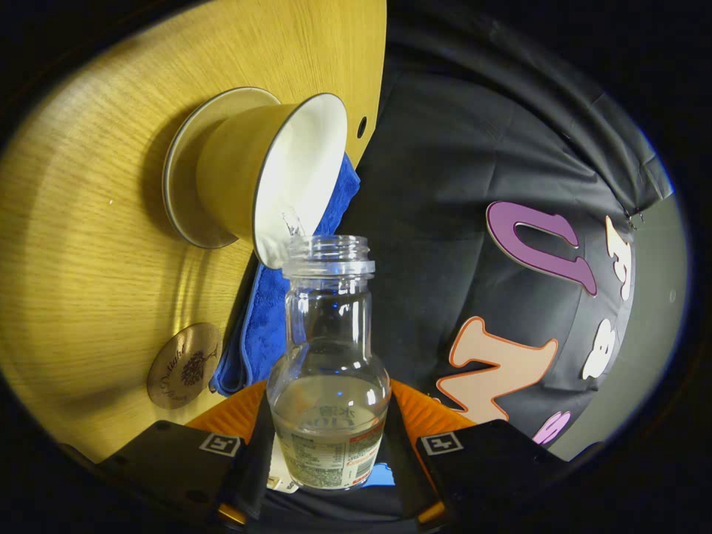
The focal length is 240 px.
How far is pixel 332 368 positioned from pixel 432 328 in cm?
38.7

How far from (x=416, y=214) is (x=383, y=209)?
0.071 meters

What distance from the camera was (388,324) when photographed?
441mm

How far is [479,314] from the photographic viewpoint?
1.409 ft

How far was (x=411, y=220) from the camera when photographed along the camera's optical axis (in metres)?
0.481

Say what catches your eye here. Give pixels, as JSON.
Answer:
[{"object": "teacup", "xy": [279, 171]}]

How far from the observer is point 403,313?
1.456 ft

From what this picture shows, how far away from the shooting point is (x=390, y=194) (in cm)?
47.8

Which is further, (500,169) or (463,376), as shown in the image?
(500,169)

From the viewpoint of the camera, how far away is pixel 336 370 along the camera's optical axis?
0.294ft

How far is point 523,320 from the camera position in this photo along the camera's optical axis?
419 mm

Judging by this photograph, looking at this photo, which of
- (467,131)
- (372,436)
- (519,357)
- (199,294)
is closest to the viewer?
(372,436)

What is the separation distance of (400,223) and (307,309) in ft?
1.396

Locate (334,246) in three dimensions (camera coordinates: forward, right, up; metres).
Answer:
(0.094, -0.009, 0.009)

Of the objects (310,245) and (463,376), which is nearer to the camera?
(310,245)

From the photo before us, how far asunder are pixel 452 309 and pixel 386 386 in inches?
15.07

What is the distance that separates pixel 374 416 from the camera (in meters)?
0.086

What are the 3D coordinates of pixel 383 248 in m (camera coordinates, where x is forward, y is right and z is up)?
(0.479, 0.055, 0.042)
